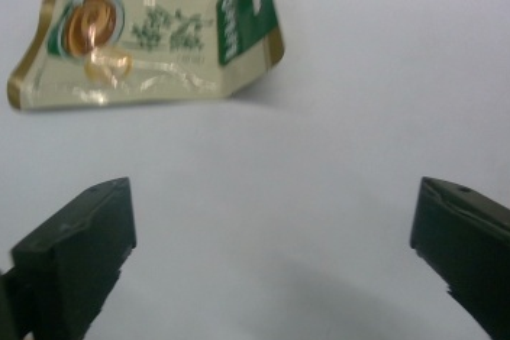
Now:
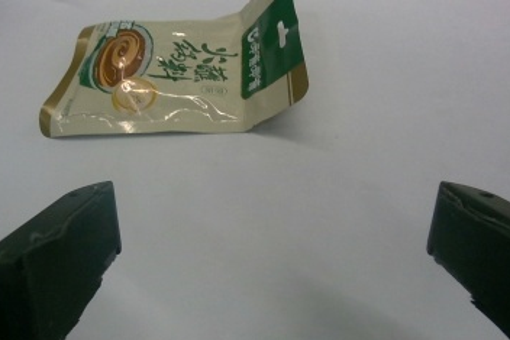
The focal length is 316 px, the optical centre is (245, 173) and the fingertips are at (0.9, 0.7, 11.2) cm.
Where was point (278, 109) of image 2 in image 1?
[256, 75]
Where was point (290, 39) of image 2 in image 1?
[265, 3]
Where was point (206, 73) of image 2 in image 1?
[182, 40]
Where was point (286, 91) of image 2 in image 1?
[262, 57]
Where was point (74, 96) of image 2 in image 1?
[43, 65]
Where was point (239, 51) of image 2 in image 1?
[215, 17]
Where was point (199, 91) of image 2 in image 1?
[175, 59]
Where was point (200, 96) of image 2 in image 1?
[177, 64]
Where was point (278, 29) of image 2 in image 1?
out of view
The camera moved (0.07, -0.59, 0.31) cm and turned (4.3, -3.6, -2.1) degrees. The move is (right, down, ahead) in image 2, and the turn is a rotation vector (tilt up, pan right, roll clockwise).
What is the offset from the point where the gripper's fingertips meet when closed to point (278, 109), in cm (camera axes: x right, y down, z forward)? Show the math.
Match in image 1: (256, 75)
Lens distortion: small
Without the rotation = (256, 75) rotated by (-4.3, 3.6, 2.1) degrees = (279, 101)
Parallax in y = 101 − 109 = -8 px, too small to triangulate
Depth by eye ≈ 18.0 cm
Right of the camera = (x − centre x) × depth / focal length = (278 − 245) × 18.0 / 316 = 1.9 cm
Down from the camera = (y − centre y) × depth / focal length = (109 − 173) × 18.0 / 316 = -3.6 cm
Offset = (right, down, depth) − fingertips = (1.9, -3.6, 18.0) − (0.9, 0.7, 11.2) = (1.0, -4.3, 6.8) cm
If I closed now, would that point be between the fingertips? no
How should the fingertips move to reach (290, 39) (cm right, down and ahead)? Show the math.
Match in image 1: (265, 3)
Lens distortion: small
Without the rotation = (265, 3) rotated by (-4.3, 3.6, 2.1) degrees = (290, 33)
Parallax in y = 33 − 39 = -6 px, too small to triangulate
Depth by eye ≈ 19.8 cm
Right of the camera = (x − centre x) × depth / focal length = (290 − 245) × 19.8 / 316 = 2.8 cm
Down from the camera = (y − centre y) × depth / focal length = (39 − 173) × 19.8 / 316 = -8.4 cm
Offset = (right, down, depth) − fingertips = (2.8, -8.4, 19.8) − (0.9, 0.7, 11.2) = (1.9, -9.1, 8.6) cm
If I closed now, would that point be between the fingertips? no
